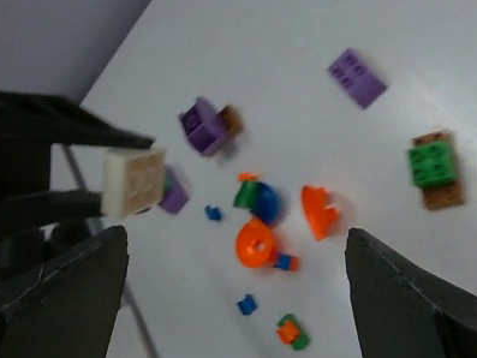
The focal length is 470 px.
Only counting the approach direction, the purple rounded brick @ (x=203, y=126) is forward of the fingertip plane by 297 mm.
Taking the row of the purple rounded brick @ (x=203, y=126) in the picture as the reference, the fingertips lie below it.
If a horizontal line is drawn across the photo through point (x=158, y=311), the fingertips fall above it.
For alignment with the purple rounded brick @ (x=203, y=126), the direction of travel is left.
